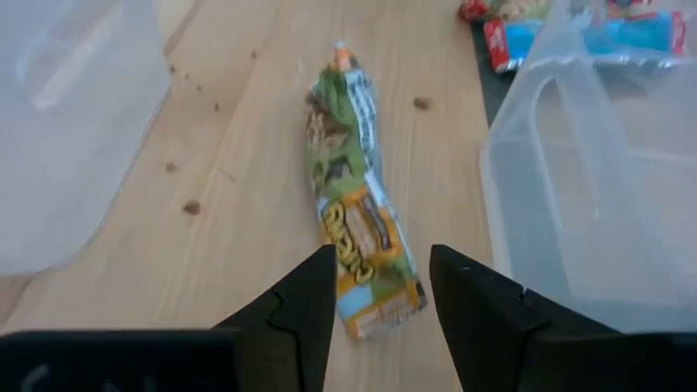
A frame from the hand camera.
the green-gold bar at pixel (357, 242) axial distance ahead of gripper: 1.8 cm
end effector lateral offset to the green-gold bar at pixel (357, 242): left: 0.8 cm
